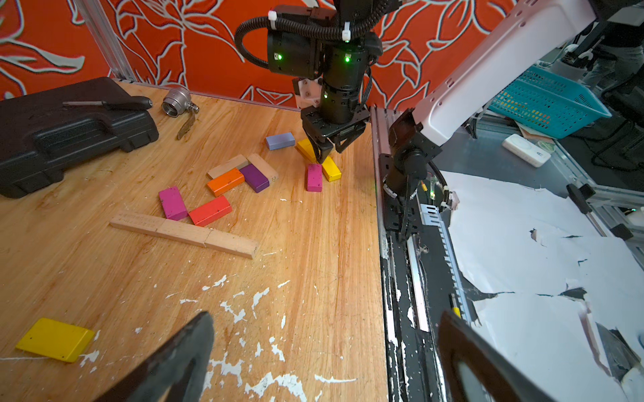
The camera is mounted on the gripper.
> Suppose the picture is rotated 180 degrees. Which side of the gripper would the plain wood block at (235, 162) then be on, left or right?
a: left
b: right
b
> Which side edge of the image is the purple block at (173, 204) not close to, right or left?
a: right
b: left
a
